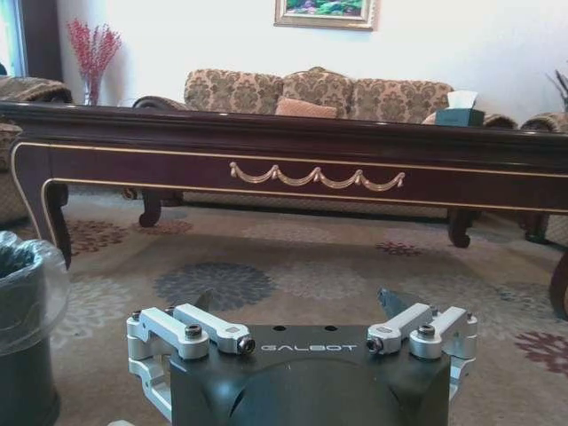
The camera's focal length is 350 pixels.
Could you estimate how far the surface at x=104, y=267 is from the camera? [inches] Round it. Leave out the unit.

46

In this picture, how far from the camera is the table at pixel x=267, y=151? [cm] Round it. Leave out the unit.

90

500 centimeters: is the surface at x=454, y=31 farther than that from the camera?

no

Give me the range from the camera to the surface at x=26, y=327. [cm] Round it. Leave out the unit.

46

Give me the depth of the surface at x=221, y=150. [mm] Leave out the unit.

905

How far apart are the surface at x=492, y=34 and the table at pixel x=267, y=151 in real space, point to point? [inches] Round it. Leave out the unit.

109

